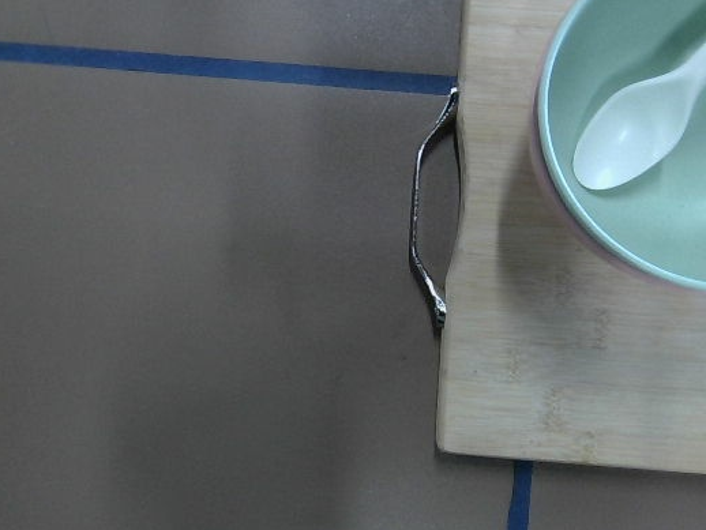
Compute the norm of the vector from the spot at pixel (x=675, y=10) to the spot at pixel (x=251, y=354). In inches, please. Around 9.6 inches.
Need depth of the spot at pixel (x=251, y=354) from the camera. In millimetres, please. Estimated at 313 millimetres.
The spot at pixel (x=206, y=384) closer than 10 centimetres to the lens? Nope.
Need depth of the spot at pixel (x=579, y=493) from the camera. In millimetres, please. 304 millimetres.
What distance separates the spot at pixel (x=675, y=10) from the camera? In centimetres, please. I'd say 25.8 centimetres.
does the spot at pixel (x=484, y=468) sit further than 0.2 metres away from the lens Yep.
